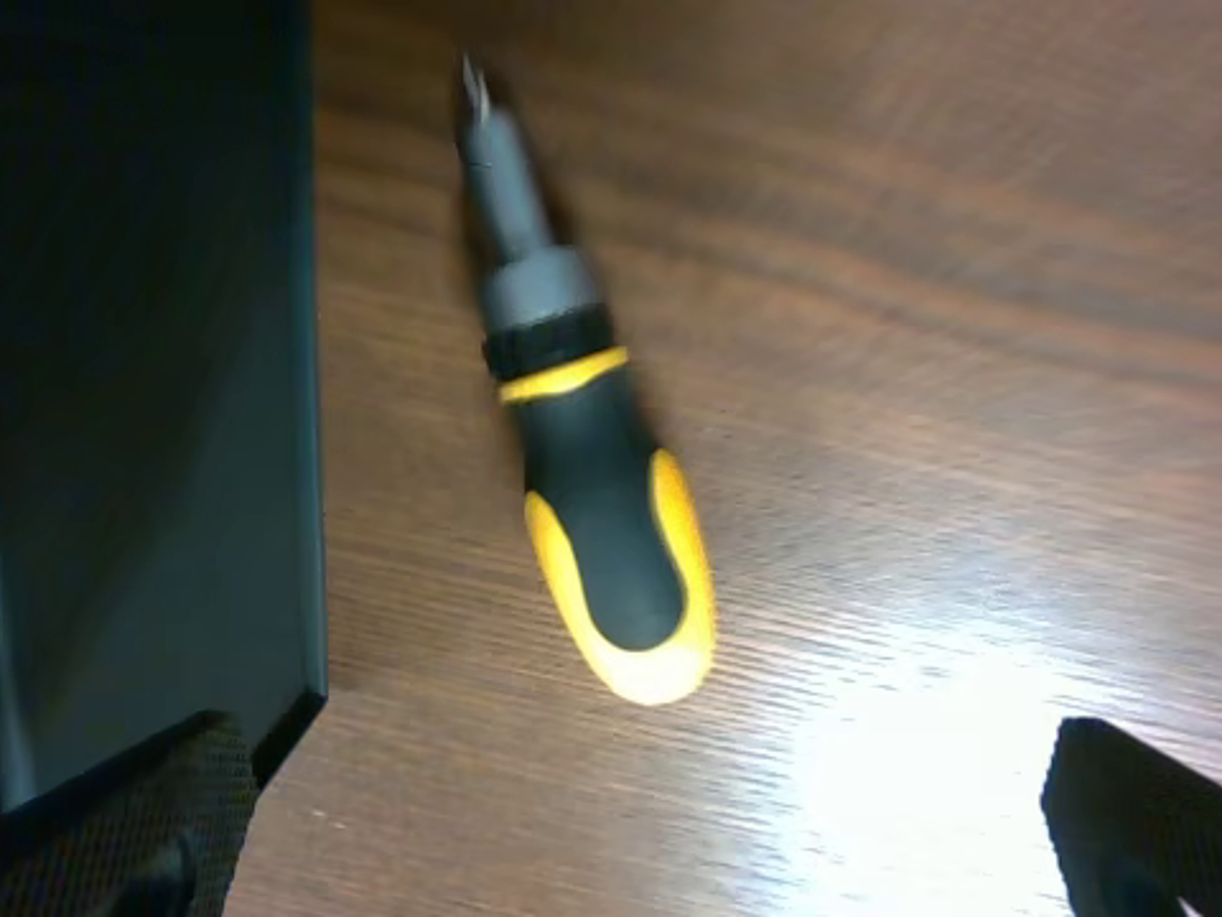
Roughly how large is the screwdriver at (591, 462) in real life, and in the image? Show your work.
Real size ≈ 12.7 cm
Endpoints: (460, 69), (671, 702)
Apparent size = √((671 − 460)² + (702 − 69)²) = 667 px
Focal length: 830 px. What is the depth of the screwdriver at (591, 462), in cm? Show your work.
Depth = focal length × real size ÷ apparent size = 830 × 12.7 ÷ 667 = 15.8 cm
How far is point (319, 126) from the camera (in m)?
0.159
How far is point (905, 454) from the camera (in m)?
0.173
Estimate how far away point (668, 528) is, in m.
0.150
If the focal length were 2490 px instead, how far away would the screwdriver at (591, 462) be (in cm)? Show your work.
Depth = focal length × real size ÷ apparent size = 2490 × 12.7 ÷ 667 = 47.4 cm
